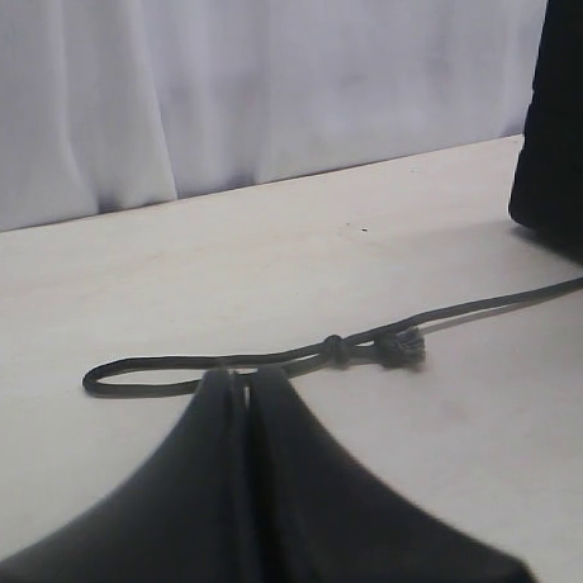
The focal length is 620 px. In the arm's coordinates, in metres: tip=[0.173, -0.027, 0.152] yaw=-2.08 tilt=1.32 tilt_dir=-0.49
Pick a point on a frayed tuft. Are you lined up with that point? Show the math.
Frayed tuft: pixel (399, 345)
Where the gripper would land, going straight down: below the image
Error right in the image ~ 0.086 m
Error up in the image ~ 0.234 m
Image right, in the arm's axes = (cos(yaw), sin(yaw)) = (cos(-2.08), sin(-2.08)) = (-0.487, -0.873)
Image up, in the arm's axes = (-sin(yaw), cos(yaw)) = (0.873, -0.487)
Move = error right * image right + error up * image up = 0.086 * (-0.487, -0.873) + 0.234 * (0.873, -0.487) = (0.162, -0.189) m
Target = tip + move = (0.173, -0.027) + (0.162, -0.189) = (0.335, -0.216) m
Length of the move = sqrt(0.162**2 + (-0.189)**2) = 0.249 m
Lined up (within 0.02 m)? 0.249 >= 0.02, so no
